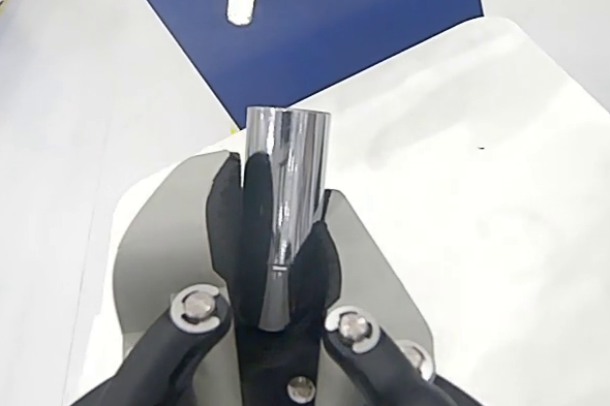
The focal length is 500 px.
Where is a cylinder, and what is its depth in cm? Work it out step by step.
Pixel: (285, 139)
Edges: (274, 331), (288, 108)
Span in the image = sqrt((288 - 274)^2 + (331 - 108)^2) = 223 px
Actual span: about 5.0 cm
Depth = focal length * actual span / span in the image = 500 * 5.0 / 223 = 11.2 cm
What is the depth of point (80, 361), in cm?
144.5
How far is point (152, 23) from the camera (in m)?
2.783
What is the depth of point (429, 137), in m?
0.548
